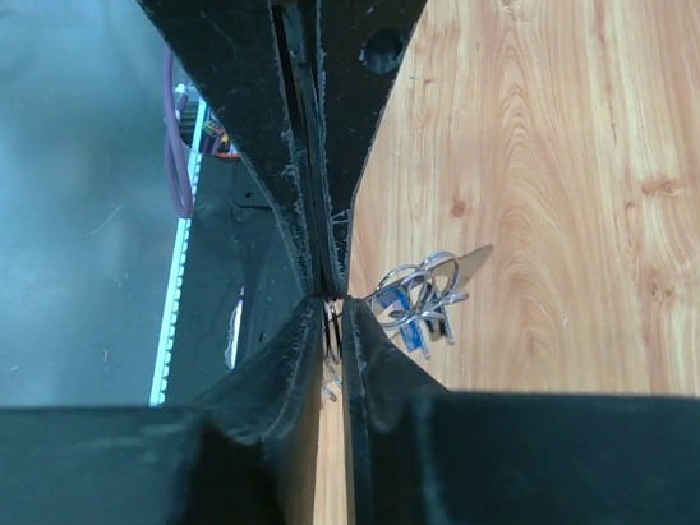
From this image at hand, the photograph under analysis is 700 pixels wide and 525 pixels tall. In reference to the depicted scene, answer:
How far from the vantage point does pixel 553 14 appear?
0.522 meters

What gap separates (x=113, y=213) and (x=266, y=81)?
453 millimetres

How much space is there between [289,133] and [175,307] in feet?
1.286

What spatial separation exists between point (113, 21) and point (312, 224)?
21.98 inches

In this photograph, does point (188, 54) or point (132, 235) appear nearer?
point (188, 54)

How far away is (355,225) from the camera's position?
0.477 meters

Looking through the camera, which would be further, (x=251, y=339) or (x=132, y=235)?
(x=132, y=235)

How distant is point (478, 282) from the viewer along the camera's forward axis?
1.488 feet

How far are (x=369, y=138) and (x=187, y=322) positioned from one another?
1.268 feet

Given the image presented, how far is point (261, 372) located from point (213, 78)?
0.050m

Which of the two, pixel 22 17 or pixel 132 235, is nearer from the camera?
pixel 132 235

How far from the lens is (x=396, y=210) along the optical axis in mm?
478

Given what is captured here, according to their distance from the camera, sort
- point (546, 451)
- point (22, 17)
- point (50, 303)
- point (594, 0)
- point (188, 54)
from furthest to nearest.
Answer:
point (22, 17) → point (594, 0) → point (50, 303) → point (188, 54) → point (546, 451)

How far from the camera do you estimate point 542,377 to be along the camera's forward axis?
429 mm

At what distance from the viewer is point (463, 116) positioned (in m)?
0.499

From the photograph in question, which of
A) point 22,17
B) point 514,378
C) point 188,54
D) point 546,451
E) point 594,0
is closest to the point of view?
point 546,451

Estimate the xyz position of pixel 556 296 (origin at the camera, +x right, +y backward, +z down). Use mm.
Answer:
(165, -446, 27)

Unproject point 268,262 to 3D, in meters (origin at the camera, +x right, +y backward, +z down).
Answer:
(-0.070, -0.468, 0.000)

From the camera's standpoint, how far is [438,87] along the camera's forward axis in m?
0.510

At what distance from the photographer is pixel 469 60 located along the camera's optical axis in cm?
51.5

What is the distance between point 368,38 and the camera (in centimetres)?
8.7

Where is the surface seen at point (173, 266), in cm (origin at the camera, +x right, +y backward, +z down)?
(-15.5, -47.6, 0.3)

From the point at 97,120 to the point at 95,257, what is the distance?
0.143m
